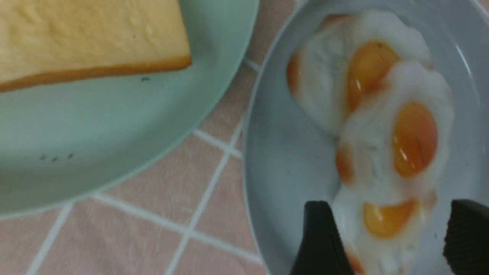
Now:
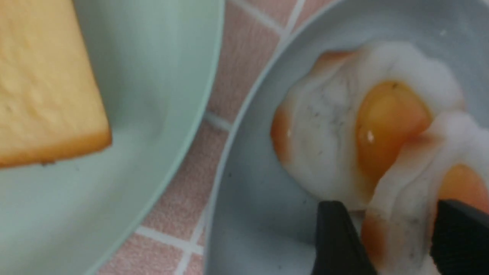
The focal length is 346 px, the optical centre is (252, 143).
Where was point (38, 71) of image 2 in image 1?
[151, 14]
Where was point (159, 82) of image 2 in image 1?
[214, 29]
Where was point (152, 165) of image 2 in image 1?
[211, 83]
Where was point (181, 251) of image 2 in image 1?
[222, 151]
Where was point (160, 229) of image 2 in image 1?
[210, 134]
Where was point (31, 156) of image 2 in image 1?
[147, 67]
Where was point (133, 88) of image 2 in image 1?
[196, 33]
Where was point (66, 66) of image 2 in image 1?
[166, 12]
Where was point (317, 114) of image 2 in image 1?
[320, 60]
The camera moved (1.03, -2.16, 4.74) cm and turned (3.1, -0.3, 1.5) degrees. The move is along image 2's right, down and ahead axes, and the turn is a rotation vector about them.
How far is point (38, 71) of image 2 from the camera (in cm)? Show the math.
Same point in image 1: (151, 14)
Lens distortion: small
Without the rotation = (151, 14) rotated by (-3.1, 0.3, -1.5) degrees = (152, 38)
Parallax in x = 152 - 38 = 114 px
Pixels from centre = 152 - 252 = -100 px
Depth = (focal length · move right - pixels from centre · move ahead) / parallax = (346 · 1.03 - (-100) · 4.74) / 114 = (356.38 - (-474)) / 114 = 830.38 / 114 = 7.3 cm
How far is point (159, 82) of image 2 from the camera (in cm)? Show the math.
Same point in image 1: (214, 29)
Lens distortion: small
Without the rotation = (214, 29) rotated by (-3.1, 0.3, -1.5) degrees = (214, 50)
Parallax in x = 214 - 159 = 55 px
Pixels from centre = 214 - 252 = -38 px
Depth = (focal length · move right - pixels from centre · move ahead) / parallax = (346 · 1.03 - (-38) · 4.74) / 55 = (356.38 - (-180.12)) / 55 = 536.5 / 55 = 9.8 cm
